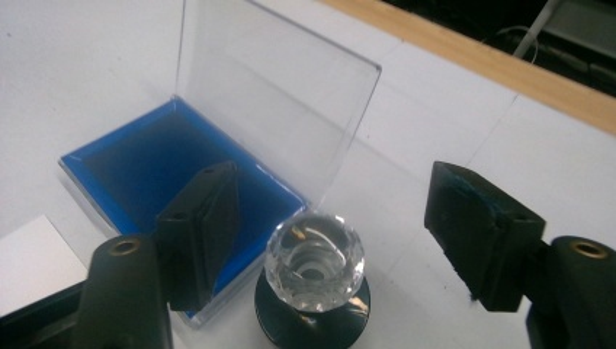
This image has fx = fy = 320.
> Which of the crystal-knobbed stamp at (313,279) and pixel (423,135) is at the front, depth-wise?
crystal-knobbed stamp at (313,279)
